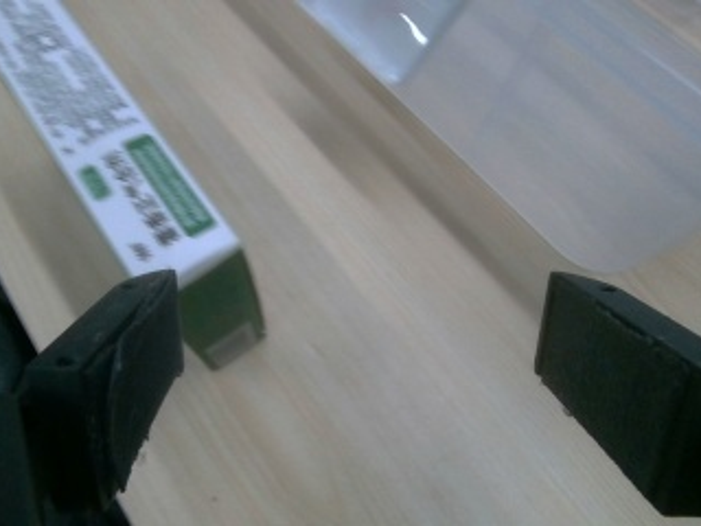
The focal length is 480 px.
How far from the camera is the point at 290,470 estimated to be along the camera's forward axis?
18.4cm

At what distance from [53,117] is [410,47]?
13.5cm

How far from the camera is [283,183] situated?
9.32 inches

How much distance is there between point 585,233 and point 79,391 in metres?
0.24

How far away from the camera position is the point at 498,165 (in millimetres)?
258

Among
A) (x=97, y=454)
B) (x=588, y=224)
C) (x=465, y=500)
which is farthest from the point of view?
(x=588, y=224)

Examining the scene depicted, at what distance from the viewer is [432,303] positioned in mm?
220

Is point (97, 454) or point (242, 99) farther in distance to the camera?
point (242, 99)

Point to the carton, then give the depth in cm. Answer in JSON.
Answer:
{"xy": [147, 202], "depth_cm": 12.0}

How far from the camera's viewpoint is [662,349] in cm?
7.2

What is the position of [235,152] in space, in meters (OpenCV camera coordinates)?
(-0.059, -0.057, 0.241)

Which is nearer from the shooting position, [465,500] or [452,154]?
[465,500]

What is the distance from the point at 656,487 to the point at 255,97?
242mm

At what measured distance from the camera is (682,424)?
6.9cm

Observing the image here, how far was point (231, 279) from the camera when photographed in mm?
132

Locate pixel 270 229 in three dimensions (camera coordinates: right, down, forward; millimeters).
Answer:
(-38, -16, 226)

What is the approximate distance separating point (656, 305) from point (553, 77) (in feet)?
0.47

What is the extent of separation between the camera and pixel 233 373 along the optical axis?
7.70 inches
